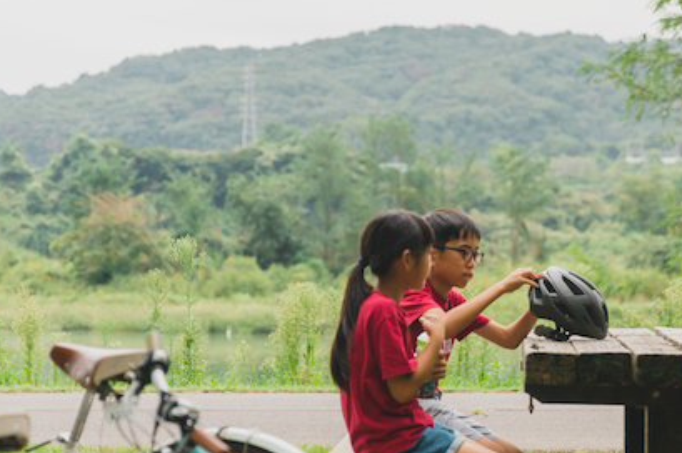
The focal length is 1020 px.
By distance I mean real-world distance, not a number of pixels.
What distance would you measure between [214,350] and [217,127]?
5503 centimetres

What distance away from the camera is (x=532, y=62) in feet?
238

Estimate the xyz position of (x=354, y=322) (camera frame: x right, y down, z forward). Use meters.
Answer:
(0.04, 0.28, 2.98)

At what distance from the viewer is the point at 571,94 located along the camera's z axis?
65215 mm

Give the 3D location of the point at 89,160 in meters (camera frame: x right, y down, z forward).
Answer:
(-11.56, -3.05, 48.54)

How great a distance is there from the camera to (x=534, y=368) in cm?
282

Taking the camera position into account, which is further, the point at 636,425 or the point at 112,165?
the point at 112,165

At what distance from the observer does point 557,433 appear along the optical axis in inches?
258

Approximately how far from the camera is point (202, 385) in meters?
8.98

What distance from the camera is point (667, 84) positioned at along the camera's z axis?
12430 mm

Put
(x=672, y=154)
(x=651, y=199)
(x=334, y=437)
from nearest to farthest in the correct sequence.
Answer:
(x=334, y=437) < (x=651, y=199) < (x=672, y=154)

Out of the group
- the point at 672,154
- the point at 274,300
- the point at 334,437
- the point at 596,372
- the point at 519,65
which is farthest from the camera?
the point at 519,65

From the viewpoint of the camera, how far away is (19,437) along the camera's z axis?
232cm

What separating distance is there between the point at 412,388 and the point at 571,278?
2.66ft

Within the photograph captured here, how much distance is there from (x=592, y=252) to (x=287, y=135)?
2221 centimetres

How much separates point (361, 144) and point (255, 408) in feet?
143

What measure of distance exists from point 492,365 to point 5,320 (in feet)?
19.3

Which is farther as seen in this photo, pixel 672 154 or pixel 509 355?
pixel 672 154

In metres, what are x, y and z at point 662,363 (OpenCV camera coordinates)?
(0.90, 0.39, 2.81)

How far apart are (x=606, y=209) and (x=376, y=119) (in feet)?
35.5

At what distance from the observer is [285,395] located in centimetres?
834

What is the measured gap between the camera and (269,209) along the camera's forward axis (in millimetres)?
41498
